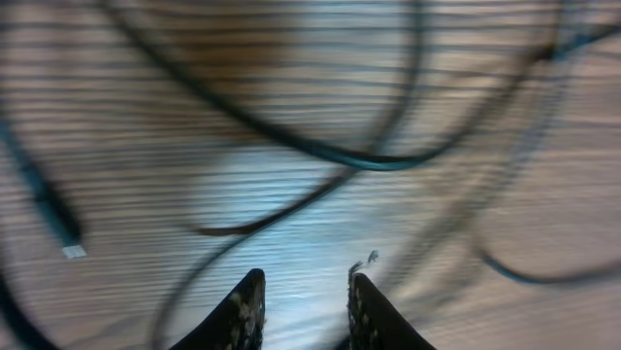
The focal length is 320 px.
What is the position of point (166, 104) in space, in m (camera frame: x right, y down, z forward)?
(-0.054, -0.027, 0.117)

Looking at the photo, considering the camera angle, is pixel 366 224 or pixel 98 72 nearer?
pixel 98 72

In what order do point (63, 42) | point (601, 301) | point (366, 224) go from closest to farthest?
point (63, 42), point (366, 224), point (601, 301)

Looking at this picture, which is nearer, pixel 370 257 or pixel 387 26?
pixel 387 26

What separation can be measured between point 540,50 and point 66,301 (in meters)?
0.240

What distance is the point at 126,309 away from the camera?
0.158 m

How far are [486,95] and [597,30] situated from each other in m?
0.047

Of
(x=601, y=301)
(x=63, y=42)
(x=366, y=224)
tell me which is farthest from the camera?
(x=601, y=301)

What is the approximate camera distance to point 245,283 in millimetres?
82

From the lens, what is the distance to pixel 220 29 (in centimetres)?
10.8

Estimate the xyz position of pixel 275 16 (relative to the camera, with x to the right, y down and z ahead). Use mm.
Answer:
(-13, -55, 108)

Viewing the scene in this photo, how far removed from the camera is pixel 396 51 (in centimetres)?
11.8

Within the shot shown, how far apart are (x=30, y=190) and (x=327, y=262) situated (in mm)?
131

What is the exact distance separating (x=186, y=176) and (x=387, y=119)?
0.283 feet

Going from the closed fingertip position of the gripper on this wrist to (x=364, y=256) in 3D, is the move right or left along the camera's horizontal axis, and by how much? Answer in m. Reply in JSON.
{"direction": "right", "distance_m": 0.028}

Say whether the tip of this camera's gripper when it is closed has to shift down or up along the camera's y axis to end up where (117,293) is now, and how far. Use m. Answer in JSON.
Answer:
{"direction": "down", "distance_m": 0.024}

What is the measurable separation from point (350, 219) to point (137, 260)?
10.2cm

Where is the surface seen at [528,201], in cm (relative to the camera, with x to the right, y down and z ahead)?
(11.0, 1.3, 15.8)

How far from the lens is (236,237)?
14.7cm

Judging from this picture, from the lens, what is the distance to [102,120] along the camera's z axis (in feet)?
0.383

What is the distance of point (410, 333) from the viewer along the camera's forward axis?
59mm

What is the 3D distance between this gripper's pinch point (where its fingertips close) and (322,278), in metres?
0.073

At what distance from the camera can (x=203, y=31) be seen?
0.354 ft

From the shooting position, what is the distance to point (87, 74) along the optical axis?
109 millimetres

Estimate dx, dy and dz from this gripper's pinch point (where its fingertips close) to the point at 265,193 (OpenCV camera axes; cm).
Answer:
(-1.9, -2.6, 4.3)

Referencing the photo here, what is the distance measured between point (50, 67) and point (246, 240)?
0.099 meters

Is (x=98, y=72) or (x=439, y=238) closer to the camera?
(x=98, y=72)
